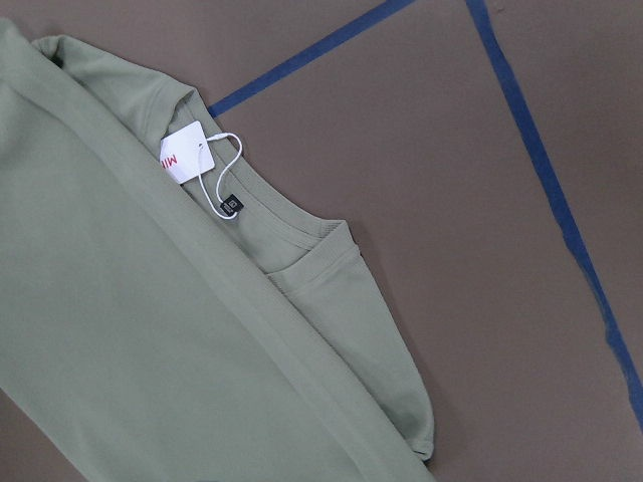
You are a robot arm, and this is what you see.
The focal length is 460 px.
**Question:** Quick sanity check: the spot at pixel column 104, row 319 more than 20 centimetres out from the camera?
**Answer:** yep

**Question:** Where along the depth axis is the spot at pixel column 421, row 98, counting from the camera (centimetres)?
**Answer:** ~31.5 centimetres

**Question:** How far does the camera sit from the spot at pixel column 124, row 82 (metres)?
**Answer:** ~0.388 metres

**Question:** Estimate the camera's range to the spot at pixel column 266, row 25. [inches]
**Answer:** ~13.6 inches

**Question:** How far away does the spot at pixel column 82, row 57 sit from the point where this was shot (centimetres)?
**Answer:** ~40.3 centimetres

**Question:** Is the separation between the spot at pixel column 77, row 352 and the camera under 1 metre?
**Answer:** yep

